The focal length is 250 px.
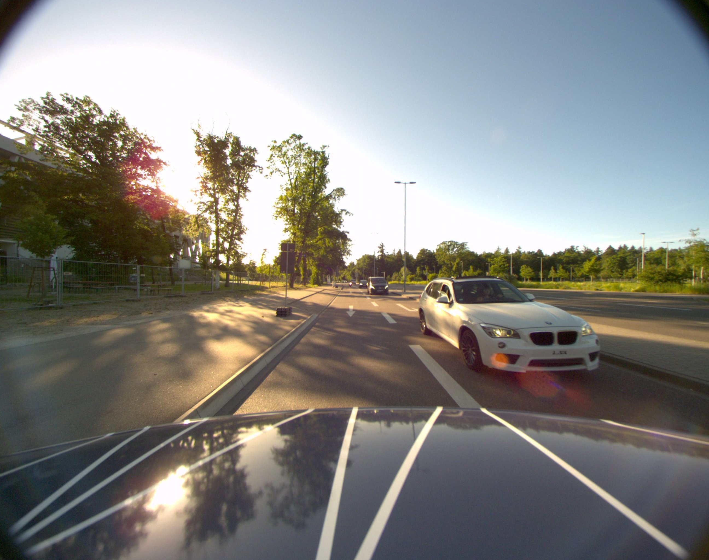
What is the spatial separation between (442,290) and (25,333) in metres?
10.9

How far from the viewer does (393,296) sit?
2365 centimetres

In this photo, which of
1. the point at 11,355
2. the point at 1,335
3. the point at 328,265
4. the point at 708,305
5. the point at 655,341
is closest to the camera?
the point at 11,355

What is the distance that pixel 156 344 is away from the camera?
5866 mm

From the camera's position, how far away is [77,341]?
6.10m

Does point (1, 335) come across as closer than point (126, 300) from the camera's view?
Yes

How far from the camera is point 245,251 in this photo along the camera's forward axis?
30.1m

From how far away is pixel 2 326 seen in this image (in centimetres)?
730

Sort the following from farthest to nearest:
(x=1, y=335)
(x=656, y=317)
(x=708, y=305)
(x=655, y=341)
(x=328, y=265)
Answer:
1. (x=328, y=265)
2. (x=708, y=305)
3. (x=656, y=317)
4. (x=1, y=335)
5. (x=655, y=341)

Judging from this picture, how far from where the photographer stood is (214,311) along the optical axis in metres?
11.8

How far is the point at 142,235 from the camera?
28.6m

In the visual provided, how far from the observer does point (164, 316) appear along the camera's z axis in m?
9.88

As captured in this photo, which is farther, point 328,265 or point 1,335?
point 328,265

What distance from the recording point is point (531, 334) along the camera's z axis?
396cm

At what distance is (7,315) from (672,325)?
22.9m

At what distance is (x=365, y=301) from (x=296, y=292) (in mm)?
11860

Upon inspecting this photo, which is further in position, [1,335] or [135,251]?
[135,251]

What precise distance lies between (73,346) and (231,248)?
85.4 ft

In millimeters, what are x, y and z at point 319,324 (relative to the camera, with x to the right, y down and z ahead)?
(-1460, 1643, 9862)

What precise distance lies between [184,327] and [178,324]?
64 cm

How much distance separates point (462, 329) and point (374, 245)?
176 ft

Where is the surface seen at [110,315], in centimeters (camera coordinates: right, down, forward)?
(-948, 127, 962)

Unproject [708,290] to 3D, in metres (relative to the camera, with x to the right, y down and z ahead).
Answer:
(25.27, 0.58, 17.85)
